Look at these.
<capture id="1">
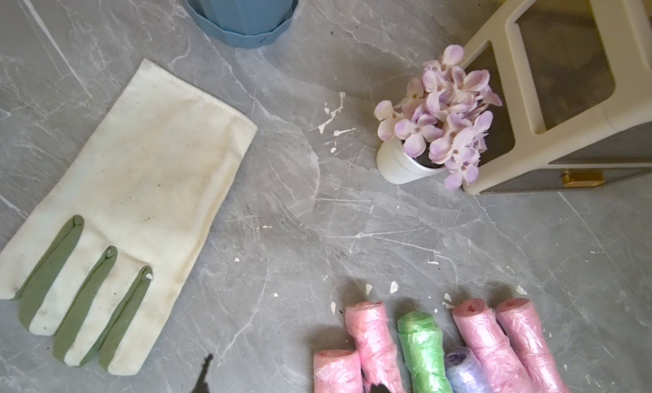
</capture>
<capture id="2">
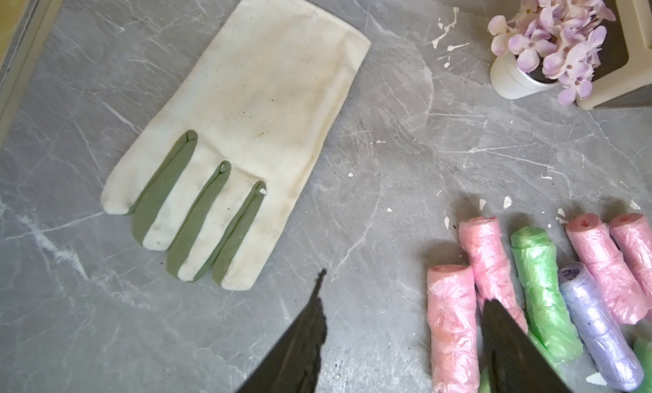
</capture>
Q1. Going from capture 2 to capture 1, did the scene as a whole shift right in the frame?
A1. no

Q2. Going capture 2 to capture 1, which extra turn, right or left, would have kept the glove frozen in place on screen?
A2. left

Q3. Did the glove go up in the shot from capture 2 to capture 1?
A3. no

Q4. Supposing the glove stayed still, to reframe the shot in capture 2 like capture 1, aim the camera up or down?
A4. up

